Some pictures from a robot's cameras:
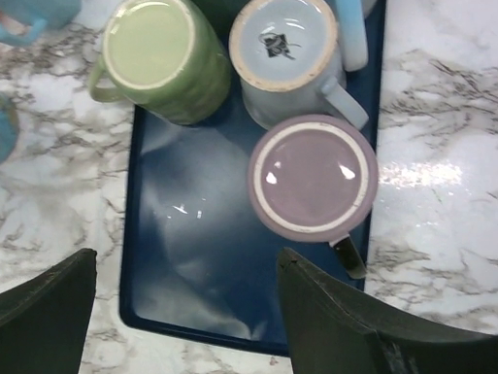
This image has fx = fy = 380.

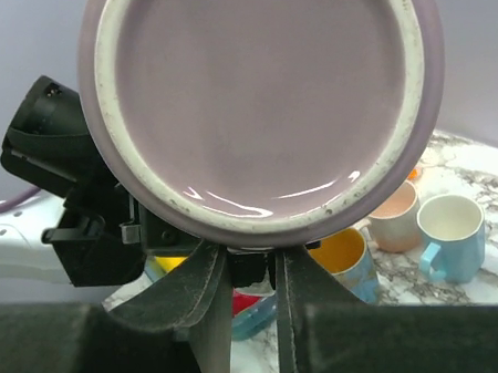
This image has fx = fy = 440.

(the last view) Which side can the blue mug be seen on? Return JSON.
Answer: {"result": "right"}
